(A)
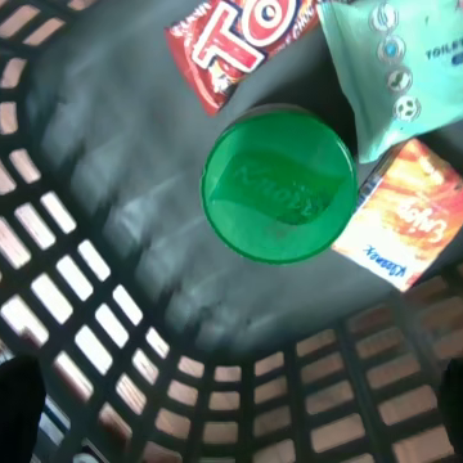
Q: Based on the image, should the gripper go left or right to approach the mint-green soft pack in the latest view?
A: right
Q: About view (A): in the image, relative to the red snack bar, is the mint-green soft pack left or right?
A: right
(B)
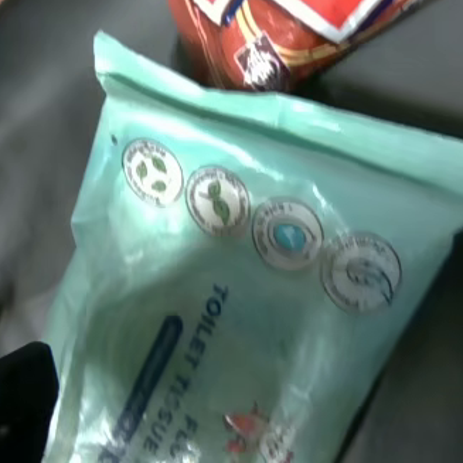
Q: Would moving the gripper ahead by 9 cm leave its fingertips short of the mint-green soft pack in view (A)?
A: yes
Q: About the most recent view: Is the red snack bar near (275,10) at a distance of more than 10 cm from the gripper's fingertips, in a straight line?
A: no
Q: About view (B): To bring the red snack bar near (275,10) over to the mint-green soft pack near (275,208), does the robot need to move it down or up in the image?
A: down
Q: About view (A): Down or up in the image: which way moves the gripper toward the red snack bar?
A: up
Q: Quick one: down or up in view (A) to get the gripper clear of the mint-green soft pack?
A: down
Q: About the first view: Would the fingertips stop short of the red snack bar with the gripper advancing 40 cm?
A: no
